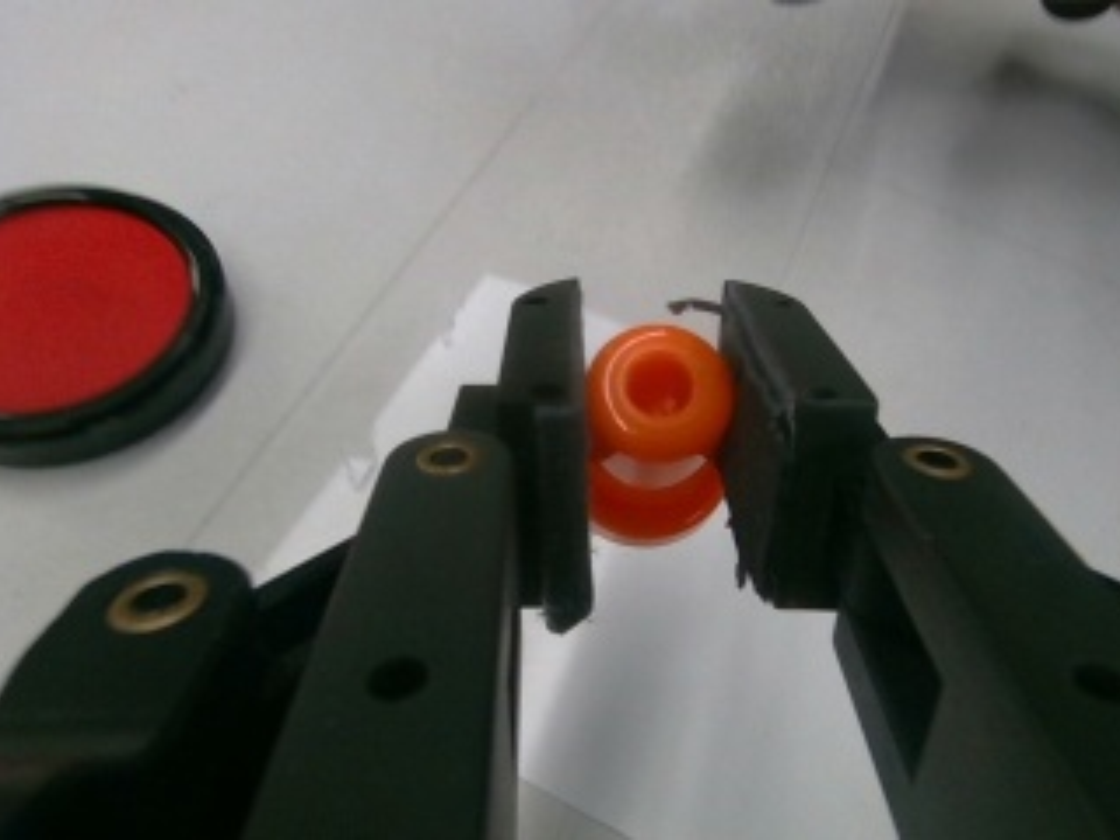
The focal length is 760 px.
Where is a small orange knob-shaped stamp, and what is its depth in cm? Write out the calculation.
Location: (656, 372)
Opposite edges: (661, 327), (661, 540)
Apparent size = 540 - 327 = 213 px
Physical size ~ 2.9 cm
Depth = focal length * physical size / apparent size = 760 * 2.9 / 213 = 10.3 cm
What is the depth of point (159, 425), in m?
0.164
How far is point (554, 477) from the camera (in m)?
0.078
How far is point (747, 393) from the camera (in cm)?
9.3
